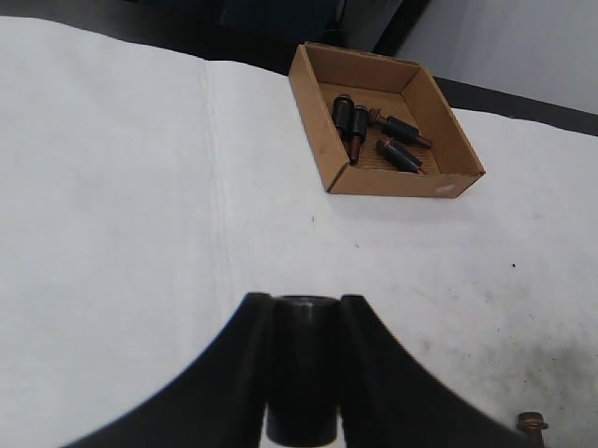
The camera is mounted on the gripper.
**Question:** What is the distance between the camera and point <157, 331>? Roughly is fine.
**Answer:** 0.27 meters

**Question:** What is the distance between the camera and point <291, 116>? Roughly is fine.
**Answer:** 0.44 meters

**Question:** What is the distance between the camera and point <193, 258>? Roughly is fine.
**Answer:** 0.31 meters

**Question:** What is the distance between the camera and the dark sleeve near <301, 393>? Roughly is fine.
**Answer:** 0.11 meters

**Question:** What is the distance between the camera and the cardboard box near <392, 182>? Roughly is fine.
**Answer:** 0.40 meters

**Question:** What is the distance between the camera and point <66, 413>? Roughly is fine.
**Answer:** 0.23 meters

